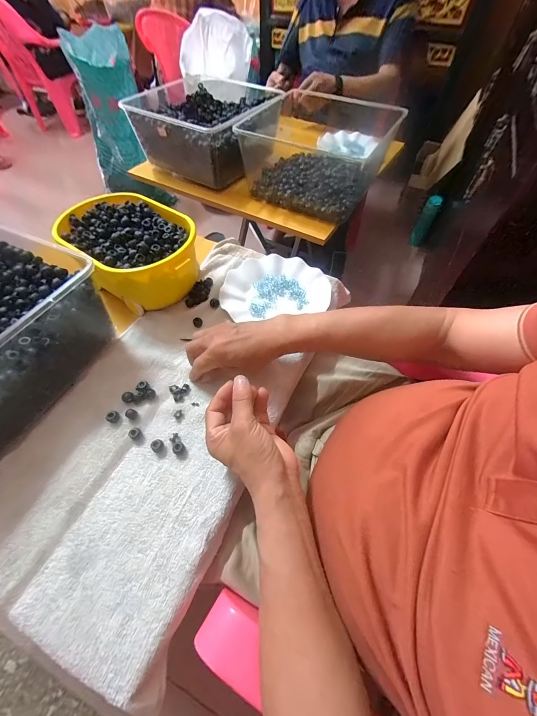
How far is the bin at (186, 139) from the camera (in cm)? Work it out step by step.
Opposite edges: (125, 99), (280, 98)
Actual size: about 40.2 cm
Size in the image = sqrt((280 - 125)^2 + (99 - 98)^2) = 155 px
Focal length: about 280 px
Depth = focal length * actual size / size in the image = 280 * 40.2 / 155 = 72.6 cm
